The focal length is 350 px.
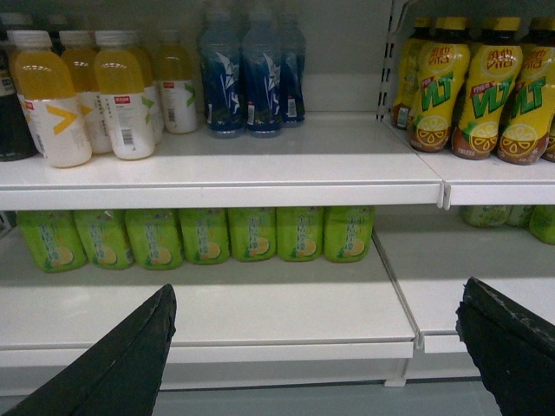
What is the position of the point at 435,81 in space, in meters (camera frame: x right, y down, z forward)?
(0.238, -0.209, 0.543)

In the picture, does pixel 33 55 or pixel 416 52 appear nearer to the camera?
pixel 33 55

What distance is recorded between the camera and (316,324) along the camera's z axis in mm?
610

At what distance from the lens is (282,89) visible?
681 millimetres

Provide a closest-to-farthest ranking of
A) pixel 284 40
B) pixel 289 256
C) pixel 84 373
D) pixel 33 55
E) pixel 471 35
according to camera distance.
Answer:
1. pixel 84 373
2. pixel 33 55
3. pixel 471 35
4. pixel 284 40
5. pixel 289 256

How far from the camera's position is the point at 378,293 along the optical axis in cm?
67.4

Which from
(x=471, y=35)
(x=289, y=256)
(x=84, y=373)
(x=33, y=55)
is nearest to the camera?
(x=84, y=373)

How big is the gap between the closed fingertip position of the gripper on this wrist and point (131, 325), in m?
0.049

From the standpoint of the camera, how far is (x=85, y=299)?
65.4cm

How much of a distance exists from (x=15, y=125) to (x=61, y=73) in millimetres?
142

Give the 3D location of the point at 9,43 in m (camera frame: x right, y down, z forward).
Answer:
(-0.402, -0.250, 0.505)

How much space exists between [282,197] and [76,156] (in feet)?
1.063

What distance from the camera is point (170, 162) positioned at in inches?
21.86

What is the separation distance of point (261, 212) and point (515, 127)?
0.454m

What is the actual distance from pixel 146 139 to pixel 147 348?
0.529 metres

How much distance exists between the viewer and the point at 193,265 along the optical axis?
73.6 cm

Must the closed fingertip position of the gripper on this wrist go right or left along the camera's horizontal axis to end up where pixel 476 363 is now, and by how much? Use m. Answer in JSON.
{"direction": "right", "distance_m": 0.041}

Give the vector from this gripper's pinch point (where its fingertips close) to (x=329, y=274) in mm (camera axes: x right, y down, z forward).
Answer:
(85, 102, 618)

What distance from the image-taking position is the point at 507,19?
49.0cm

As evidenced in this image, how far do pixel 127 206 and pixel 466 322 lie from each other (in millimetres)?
476

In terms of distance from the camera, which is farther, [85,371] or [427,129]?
[427,129]

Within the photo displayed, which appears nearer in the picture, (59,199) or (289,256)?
(59,199)

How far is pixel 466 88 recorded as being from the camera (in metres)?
0.542

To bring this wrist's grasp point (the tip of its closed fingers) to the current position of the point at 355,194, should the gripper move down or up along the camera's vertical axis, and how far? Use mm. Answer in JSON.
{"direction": "up", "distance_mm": 51}

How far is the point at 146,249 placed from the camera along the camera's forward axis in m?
0.692

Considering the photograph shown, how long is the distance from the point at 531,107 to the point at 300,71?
399mm

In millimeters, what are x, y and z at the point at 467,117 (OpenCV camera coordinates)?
(293, -155, 551)
